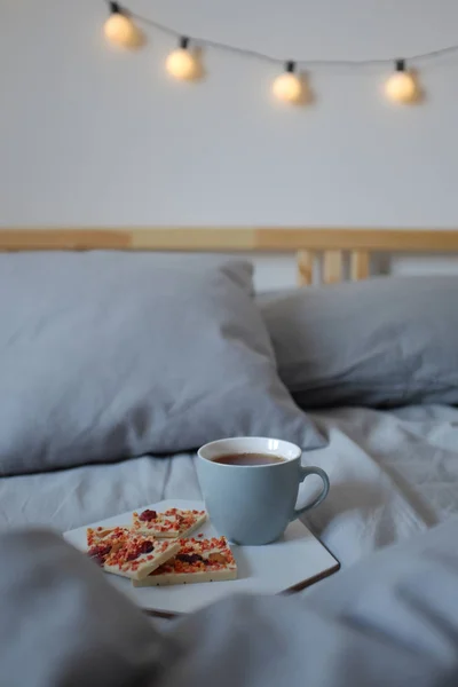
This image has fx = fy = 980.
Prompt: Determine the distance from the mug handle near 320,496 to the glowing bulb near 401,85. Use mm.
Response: 1065

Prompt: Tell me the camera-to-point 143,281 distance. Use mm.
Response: 1153

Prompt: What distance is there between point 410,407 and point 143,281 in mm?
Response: 409

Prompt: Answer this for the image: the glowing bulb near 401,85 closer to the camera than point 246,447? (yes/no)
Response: no

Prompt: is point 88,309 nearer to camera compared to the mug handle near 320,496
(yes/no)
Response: no

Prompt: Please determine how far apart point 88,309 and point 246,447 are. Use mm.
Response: 329

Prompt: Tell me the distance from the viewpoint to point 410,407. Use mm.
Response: 1309

